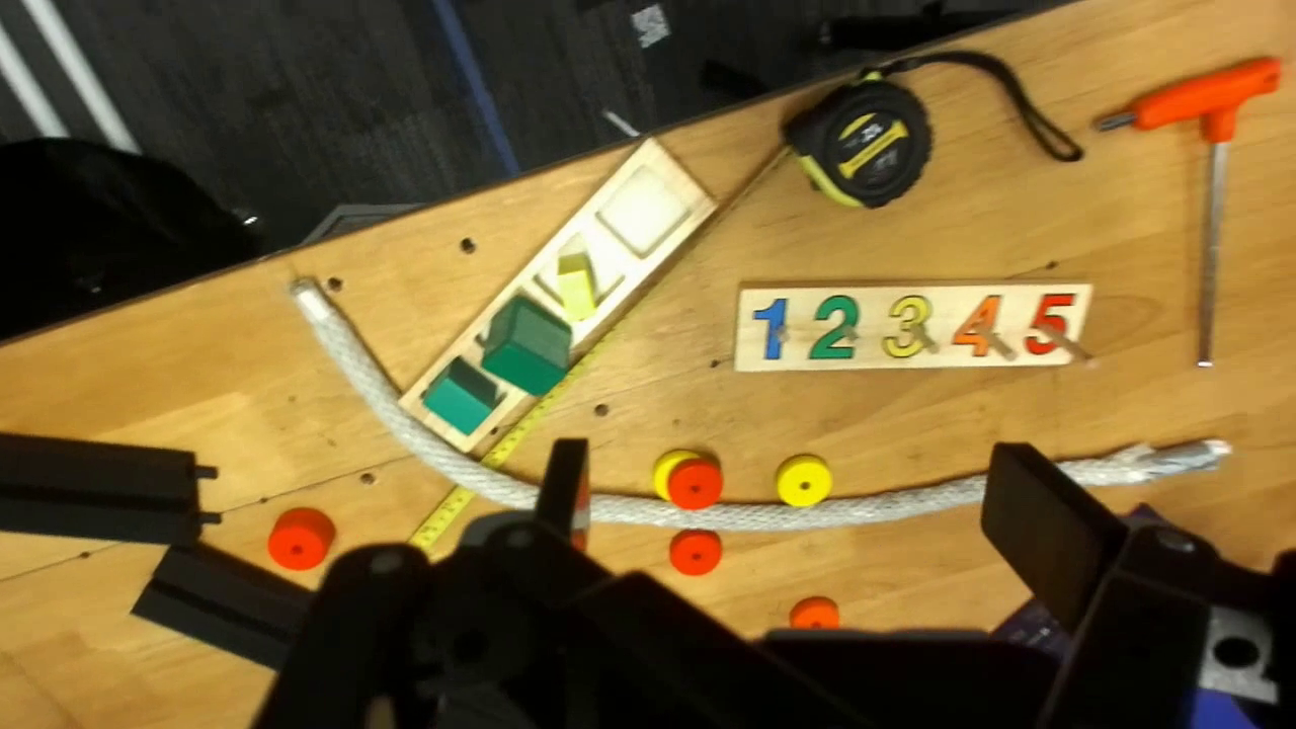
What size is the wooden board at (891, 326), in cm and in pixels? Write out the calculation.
Real size: about 21.9 cm
Opposite edges: (737, 329), (1084, 323)
Size in pixels = sqrt((1084 - 737)^2 + (329 - 323)^2) = 347 px
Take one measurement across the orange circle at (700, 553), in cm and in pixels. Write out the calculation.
Real size: about 3.5 cm
Opposite edges: (670, 553), (721, 553)
Size in pixels = 721 - 670 = 51 px
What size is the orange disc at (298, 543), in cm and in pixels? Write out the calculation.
Real size: about 4.2 cm
Opposite edges: (288, 568), (314, 509)
Size in pixels = sqrt((314 - 288)^2 + (568 - 509)^2) = 64 px
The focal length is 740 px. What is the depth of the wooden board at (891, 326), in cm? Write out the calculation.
Depth = focal length * real size / size in pixels = 740 * 21.9 / 347 = 46.7 cm
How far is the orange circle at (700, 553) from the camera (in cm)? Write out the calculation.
Depth = focal length * real size / size in pixels = 740 * 3.5 / 51 = 50.8 cm
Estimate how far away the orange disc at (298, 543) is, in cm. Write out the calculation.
Depth = focal length * real size / size in pixels = 740 * 4.2 / 64 = 48.6 cm
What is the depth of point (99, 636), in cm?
53.4
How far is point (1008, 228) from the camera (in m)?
0.442
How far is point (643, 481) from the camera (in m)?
0.500
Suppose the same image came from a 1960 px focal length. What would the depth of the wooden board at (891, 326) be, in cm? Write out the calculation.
Depth = focal length * real size / size in pixels = 1960 * 21.9 / 347 = 123.7 cm
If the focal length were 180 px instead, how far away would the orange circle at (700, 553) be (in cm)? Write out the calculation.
Depth = focal length * real size / size in pixels = 180 * 3.5 / 51 = 12.4 cm
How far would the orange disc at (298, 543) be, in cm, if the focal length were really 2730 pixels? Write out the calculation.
Depth = focal length * real size / size in pixels = 2730 * 4.2 / 64 = 179.2 cm
